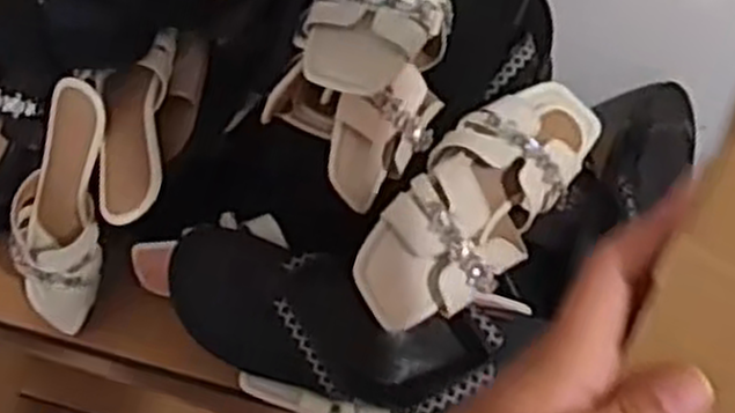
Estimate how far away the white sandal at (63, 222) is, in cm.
78.9
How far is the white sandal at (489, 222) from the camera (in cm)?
75.3
